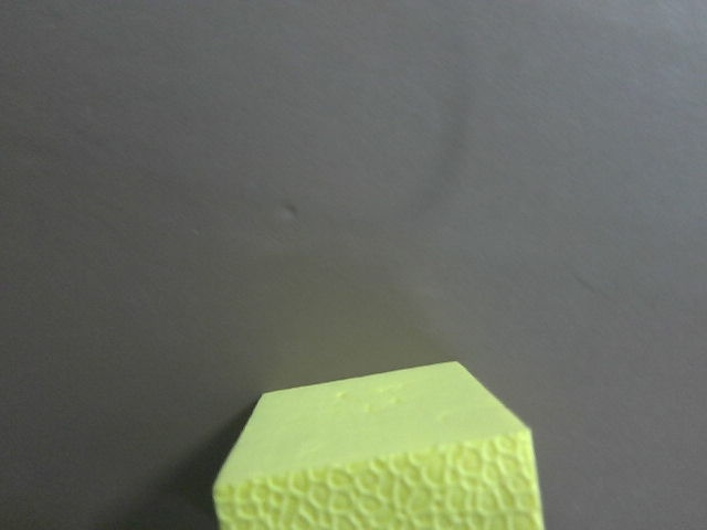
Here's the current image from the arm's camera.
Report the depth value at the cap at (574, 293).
not in view
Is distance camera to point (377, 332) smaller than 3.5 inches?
no
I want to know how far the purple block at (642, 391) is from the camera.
no purple block in view
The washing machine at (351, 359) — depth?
washing machine not found
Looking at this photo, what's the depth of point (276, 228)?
6.1 inches
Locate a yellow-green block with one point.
(387, 465)
